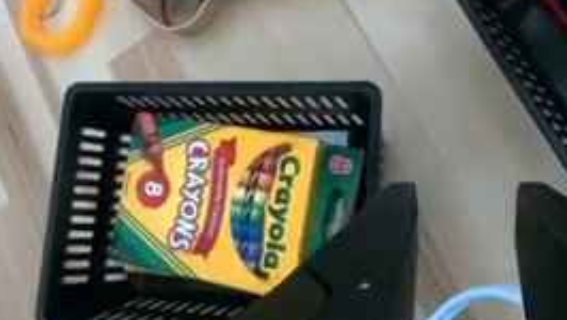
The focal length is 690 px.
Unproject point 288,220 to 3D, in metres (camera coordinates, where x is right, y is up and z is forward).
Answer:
(0.004, -0.026, 0.313)

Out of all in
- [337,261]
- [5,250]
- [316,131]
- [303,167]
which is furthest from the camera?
[5,250]

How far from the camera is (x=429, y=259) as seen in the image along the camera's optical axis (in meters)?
0.320

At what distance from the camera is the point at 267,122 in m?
0.332

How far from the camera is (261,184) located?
1.049ft

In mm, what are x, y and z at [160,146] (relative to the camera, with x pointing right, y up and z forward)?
(-56, 7, 343)

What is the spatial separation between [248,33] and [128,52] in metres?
0.072

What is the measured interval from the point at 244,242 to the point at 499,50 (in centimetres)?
14.1

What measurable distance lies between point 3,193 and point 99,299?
110mm

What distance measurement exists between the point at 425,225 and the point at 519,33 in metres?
0.100

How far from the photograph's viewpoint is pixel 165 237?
338 mm

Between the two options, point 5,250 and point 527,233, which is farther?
point 5,250

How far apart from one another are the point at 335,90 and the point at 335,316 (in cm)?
22.7

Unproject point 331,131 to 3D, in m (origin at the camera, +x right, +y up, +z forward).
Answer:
(0.023, 0.014, 0.330)

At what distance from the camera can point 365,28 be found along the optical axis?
34.4 centimetres

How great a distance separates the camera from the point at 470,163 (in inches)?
12.45

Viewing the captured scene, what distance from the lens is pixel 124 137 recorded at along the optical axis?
0.362 meters

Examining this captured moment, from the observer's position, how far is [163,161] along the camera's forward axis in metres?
0.342

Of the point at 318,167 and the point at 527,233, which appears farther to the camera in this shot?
the point at 318,167

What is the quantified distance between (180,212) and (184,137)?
1.36 inches

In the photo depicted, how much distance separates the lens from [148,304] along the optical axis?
13.72 inches

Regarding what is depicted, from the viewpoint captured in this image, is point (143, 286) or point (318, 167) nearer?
point (318, 167)

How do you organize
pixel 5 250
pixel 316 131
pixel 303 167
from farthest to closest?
pixel 5 250
pixel 316 131
pixel 303 167
